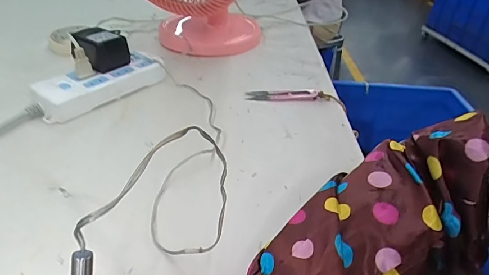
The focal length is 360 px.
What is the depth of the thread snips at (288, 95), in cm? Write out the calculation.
Edge pixels: (245, 96), (319, 94)
Actual span ≈ 10.6 cm
Apparent span = √((319 − 245)² + (96 − 94)²) = 74 px
Depth = focal length × actual span / apparent span = 360 × 10.6 / 74 = 51.6 cm
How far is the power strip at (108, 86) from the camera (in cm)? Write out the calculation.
Edge pixels: (39, 105), (161, 67)
Actual span ≈ 18.0 cm
Apparent span = √((161 − 39)² + (105 − 67)²) = 128 px
Depth = focal length × actual span / apparent span = 360 × 18.0 / 128 = 50.6 cm
